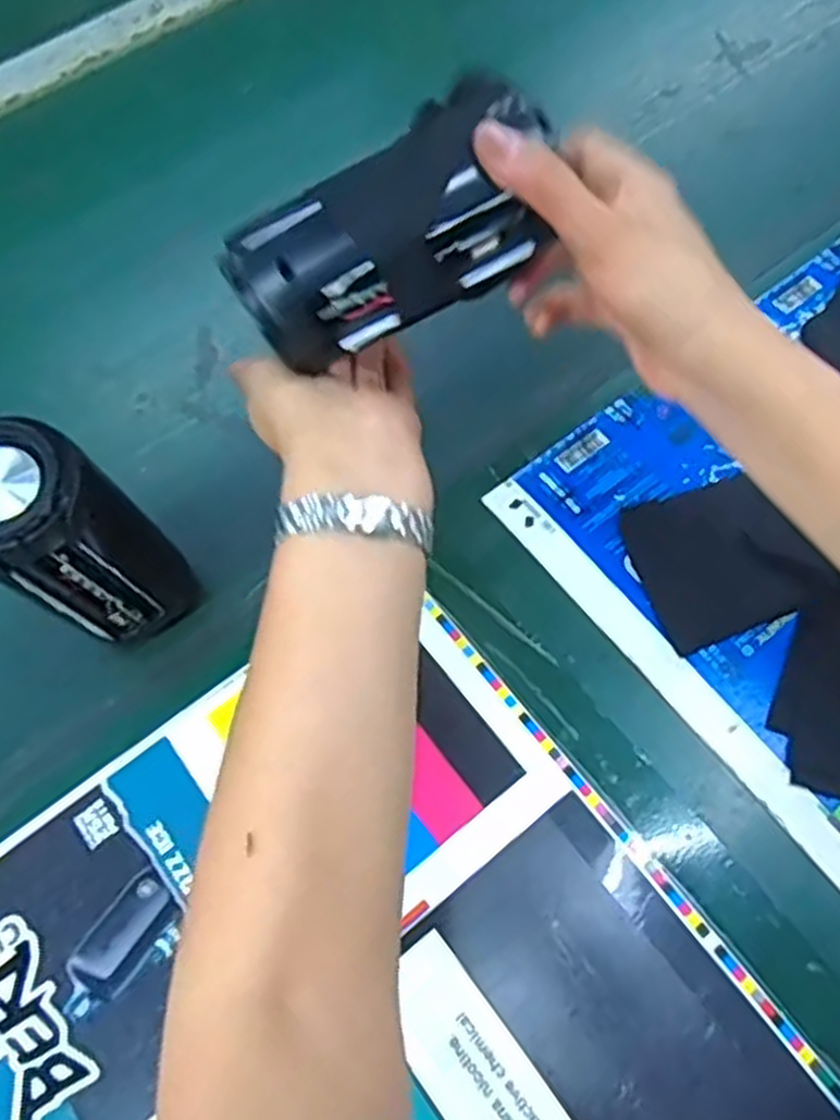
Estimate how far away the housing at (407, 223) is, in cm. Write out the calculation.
Endpoints: (259, 331), (552, 129)
Real size ≈ 14.5 cm
Size in pixels = √((552 − 259)² + (331 − 129)²) = 356 px
Focal length ≈ 860 px
Distance from the camera = focal length × real size / size in pixels = 860 × 14.5 / 356 = 35.0 cm
